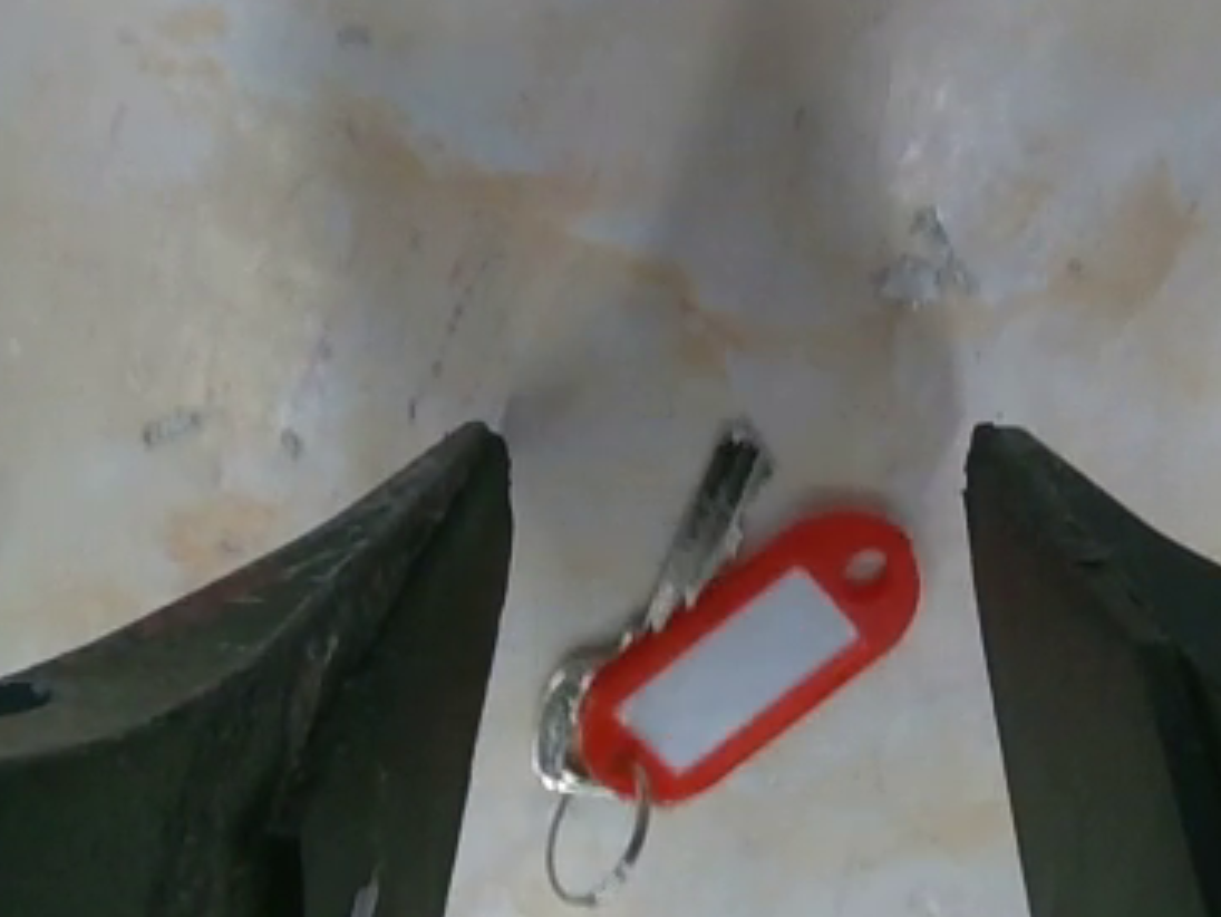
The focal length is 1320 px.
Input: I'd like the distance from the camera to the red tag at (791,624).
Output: around 16.6 centimeters
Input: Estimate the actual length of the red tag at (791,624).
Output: around 5.0 centimeters
